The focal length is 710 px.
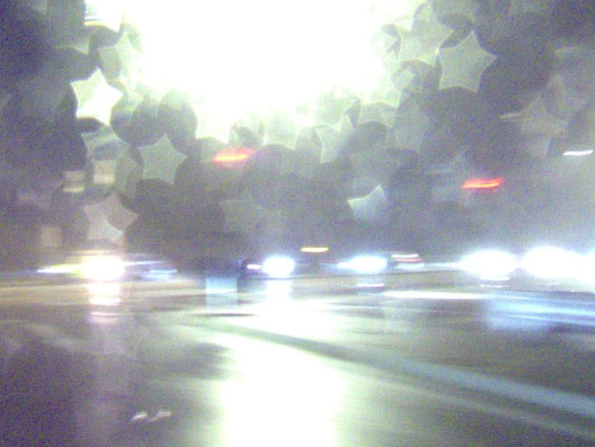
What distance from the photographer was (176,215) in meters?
54.7

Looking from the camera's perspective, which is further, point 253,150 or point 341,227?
point 341,227

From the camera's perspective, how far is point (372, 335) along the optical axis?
11047 millimetres

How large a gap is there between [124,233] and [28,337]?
42.2 meters

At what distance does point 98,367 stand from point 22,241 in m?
43.0

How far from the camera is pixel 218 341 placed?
11.4 metres

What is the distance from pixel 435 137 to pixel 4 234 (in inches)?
1401

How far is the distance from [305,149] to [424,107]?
4887 cm

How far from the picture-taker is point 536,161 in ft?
73.1

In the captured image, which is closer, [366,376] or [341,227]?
[366,376]

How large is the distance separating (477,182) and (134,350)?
14822 mm

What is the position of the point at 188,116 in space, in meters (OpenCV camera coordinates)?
(-2.38, -2.28, 15.56)

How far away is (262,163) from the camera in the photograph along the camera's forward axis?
1567cm

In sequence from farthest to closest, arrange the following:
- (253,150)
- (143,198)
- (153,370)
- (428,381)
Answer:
(143,198)
(253,150)
(153,370)
(428,381)

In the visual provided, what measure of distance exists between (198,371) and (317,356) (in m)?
1.83

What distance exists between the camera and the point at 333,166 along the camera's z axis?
7172 centimetres

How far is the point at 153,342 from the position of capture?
1143cm

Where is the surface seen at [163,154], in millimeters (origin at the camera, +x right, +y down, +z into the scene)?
(-10638, -5414, 56158)

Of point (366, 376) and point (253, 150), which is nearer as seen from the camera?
point (366, 376)

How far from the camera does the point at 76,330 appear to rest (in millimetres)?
13976

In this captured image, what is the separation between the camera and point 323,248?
6997 centimetres

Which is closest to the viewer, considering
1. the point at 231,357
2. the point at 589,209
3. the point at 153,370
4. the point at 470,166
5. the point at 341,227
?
the point at 153,370

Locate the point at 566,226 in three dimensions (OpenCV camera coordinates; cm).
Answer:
(682, 11, 2022)
